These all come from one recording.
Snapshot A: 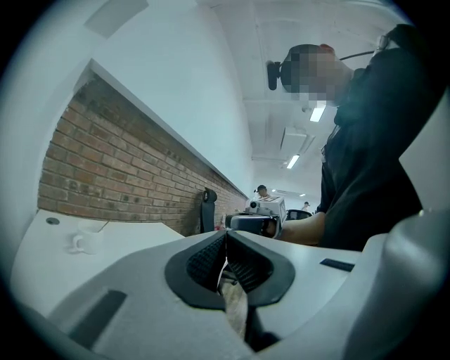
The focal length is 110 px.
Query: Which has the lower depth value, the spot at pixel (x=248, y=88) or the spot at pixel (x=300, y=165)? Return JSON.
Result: {"result": "spot at pixel (x=248, y=88)"}
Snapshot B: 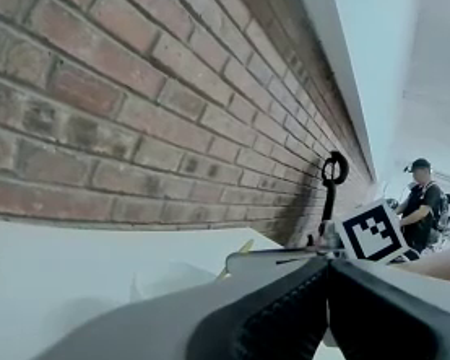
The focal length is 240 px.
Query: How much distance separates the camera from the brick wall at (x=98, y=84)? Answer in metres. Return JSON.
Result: {"result_m": 0.38}
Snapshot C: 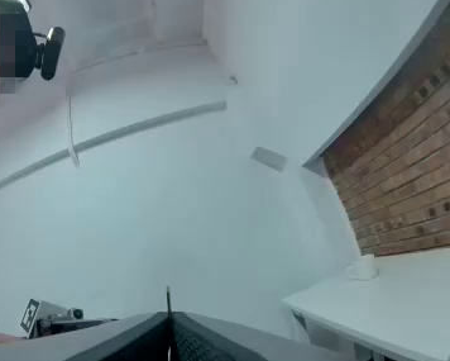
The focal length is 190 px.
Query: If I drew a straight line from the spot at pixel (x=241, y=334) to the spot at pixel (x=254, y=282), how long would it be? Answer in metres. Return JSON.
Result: {"result_m": 1.12}
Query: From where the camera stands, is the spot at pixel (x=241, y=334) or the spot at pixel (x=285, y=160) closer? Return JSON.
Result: {"result": "spot at pixel (x=241, y=334)"}
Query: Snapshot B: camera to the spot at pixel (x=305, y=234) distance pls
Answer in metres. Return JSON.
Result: {"result_m": 1.62}
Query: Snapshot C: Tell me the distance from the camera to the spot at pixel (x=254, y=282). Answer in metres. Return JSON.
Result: {"result_m": 1.04}
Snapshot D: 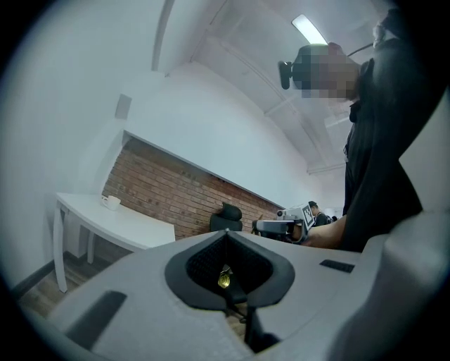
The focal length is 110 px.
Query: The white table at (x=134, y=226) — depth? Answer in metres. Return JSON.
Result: {"result_m": 0.57}
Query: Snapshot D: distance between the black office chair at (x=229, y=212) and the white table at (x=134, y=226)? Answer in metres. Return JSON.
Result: {"result_m": 0.92}
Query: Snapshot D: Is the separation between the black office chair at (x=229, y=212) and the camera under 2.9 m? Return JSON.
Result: {"result": true}
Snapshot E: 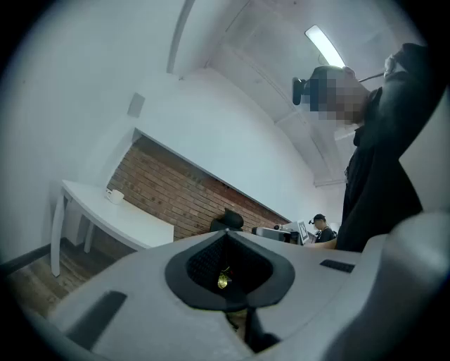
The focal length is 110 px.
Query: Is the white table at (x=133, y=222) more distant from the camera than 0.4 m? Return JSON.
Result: {"result": true}
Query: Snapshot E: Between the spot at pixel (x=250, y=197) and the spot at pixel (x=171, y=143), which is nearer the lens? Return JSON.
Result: {"result": "spot at pixel (x=171, y=143)"}
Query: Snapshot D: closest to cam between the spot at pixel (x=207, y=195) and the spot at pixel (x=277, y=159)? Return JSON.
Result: {"result": "spot at pixel (x=207, y=195)"}
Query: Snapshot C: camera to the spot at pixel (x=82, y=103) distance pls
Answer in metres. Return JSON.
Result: {"result_m": 1.42}
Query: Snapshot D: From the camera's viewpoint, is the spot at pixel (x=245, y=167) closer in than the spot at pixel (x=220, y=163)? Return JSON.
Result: {"result": false}
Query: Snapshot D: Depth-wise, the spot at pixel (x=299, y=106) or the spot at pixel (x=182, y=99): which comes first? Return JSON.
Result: {"result": "spot at pixel (x=182, y=99)"}
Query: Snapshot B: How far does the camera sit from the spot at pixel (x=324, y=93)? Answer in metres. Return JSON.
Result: {"result_m": 1.00}
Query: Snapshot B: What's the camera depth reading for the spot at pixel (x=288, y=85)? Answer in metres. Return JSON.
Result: {"result_m": 0.76}
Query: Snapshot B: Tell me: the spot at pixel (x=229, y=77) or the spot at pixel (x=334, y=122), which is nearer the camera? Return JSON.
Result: {"result": "spot at pixel (x=229, y=77)"}
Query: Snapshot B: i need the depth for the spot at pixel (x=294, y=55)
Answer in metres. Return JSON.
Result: {"result_m": 0.71}
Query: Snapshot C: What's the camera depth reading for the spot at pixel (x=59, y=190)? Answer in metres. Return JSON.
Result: {"result_m": 1.08}
